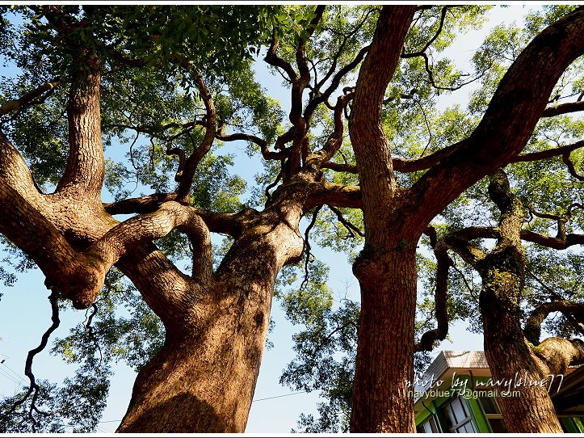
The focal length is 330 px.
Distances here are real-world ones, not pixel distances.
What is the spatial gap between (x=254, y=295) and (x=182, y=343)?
81 centimetres

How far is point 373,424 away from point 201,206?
665 centimetres

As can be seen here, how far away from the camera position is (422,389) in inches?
321

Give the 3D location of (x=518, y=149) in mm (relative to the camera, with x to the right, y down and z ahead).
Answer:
(2100, -641, 3130)

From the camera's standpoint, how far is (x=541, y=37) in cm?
303

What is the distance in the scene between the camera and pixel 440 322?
6.13 meters

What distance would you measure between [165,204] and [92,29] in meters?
1.88

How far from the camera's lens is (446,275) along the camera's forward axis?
21.0 feet

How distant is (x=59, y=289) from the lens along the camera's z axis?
2.45 meters

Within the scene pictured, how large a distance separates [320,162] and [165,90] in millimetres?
3546

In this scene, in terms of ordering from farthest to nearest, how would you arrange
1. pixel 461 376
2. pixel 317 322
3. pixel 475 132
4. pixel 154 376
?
pixel 317 322
pixel 461 376
pixel 475 132
pixel 154 376

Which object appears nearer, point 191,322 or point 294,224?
point 191,322

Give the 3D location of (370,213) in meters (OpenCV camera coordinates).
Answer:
(0.91, -0.06, 3.88)

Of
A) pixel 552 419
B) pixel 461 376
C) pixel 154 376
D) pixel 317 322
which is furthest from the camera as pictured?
pixel 317 322

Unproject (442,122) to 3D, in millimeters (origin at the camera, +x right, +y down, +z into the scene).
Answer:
(4214, -2710, 9413)

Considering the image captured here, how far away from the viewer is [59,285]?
7.88ft

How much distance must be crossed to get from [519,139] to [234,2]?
9.47 feet

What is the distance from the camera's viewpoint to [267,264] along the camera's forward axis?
3.75m

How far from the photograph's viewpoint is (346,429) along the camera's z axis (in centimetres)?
803

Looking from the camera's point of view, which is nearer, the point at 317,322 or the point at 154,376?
the point at 154,376

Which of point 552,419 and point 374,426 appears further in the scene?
point 552,419

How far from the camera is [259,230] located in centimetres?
437

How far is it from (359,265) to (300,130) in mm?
4151
